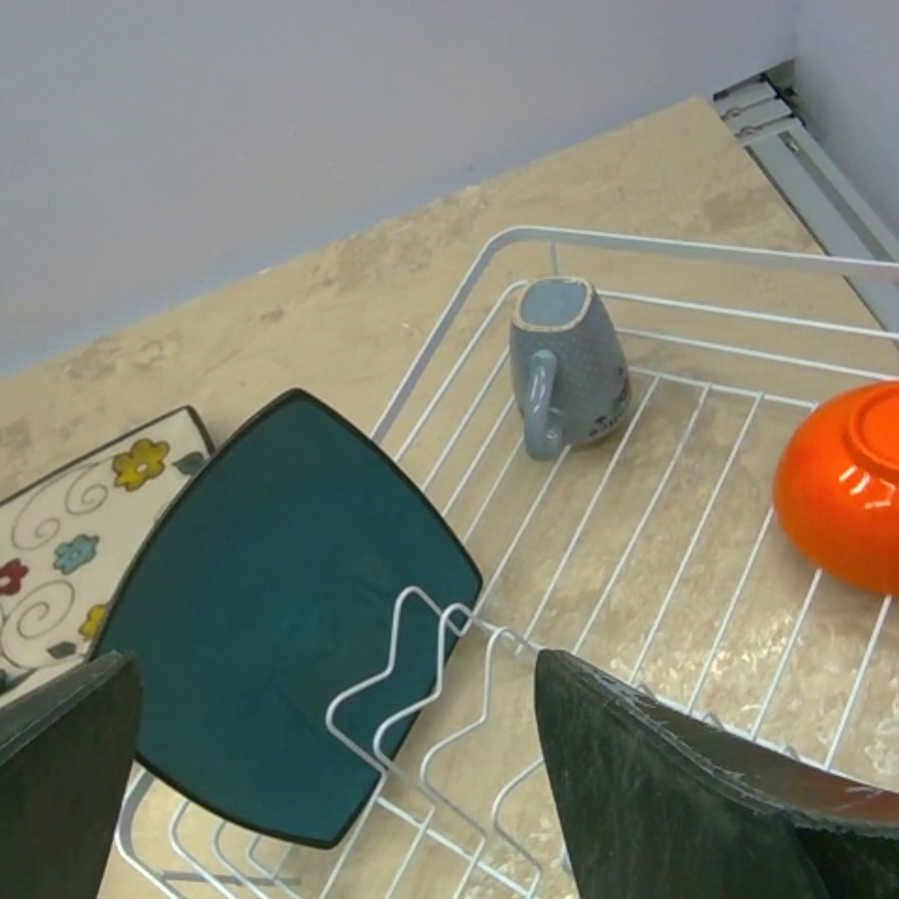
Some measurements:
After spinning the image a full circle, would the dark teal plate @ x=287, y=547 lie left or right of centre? Left.
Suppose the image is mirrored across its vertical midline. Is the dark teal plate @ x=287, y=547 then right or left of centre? Right.
